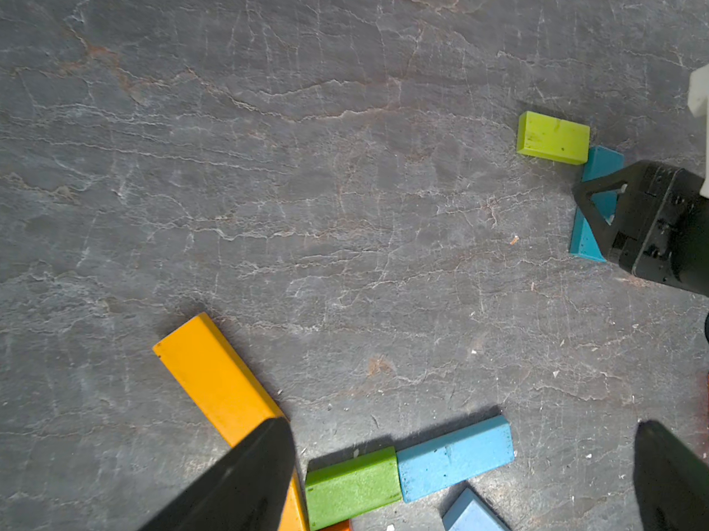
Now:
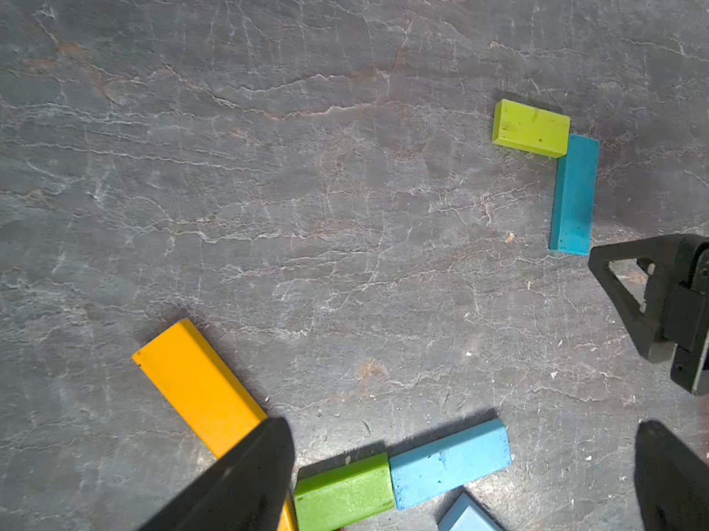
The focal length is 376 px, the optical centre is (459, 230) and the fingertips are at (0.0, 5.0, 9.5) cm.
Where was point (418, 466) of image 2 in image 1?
[424, 460]
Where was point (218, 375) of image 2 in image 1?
[234, 368]
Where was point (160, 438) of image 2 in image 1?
[176, 429]
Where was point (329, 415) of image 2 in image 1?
[338, 409]
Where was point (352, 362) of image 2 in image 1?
[362, 357]
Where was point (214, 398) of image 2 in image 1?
[229, 390]
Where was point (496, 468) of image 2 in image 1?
[499, 464]
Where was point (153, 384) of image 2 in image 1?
[171, 375]
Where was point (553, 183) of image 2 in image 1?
[557, 188]
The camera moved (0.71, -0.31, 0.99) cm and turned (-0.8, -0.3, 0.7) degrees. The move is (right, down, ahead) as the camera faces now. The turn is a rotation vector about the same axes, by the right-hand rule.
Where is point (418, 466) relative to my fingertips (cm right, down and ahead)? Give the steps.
Match in image 1: (424, 460)
Lens distortion: small
With the camera's turn undone = (424, 460) rotated by (0.8, 0.3, -0.7) degrees = (429, 453)
Parallax in y = 453 - 466 = -13 px
Pixels from centre = 453 - 230 = 223 px
Depth = (focal length × move down - pixels from centre × move ahead) / parallax = (376 × (-0.31) - 223 × 0.99) / (-13) = (-116.56 - 220.77) / (-13) = -337.33 / (-13) = 25.9 cm
Right of the camera ≈ -2.9 cm
Down from the camera ≈ 15.3 cm
Offset = (right, down, depth) - fingertips = (-2.9, 15.3, 25.9) - (0.0, 5.0, 9.5) = (-2.9, 10.3, 16.4) cm
Is that point where the fingertips would close? no
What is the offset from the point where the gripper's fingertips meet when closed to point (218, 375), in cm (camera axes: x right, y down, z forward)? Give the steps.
Match in image 1: (234, 368)
Lens distortion: small
With the camera's turn undone = (234, 368) rotated by (0.8, 0.3, -0.7) degrees = (239, 364)
Parallax in x = 239 - 218 = 21 px
Pixels from centre = 239 - 459 = -220 px
Depth = (focal length × move right - pixels from centre × move ahead) / parallax = (376 × 0.71 - (-220) × 0.99) / 21 = (266.96 - (-217.8)) / 21 = 484.76 / 21 = 23.1 cm
Right of the camera ≈ -14.9 cm
Down from the camera ≈ 8.4 cm
Offset = (right, down, depth) - fingertips = (-14.9, 8.4, 23.1) - (0.0, 5.0, 9.5) = (-14.9, 3.4, 13.6) cm
Is that point where the fingertips would close? no
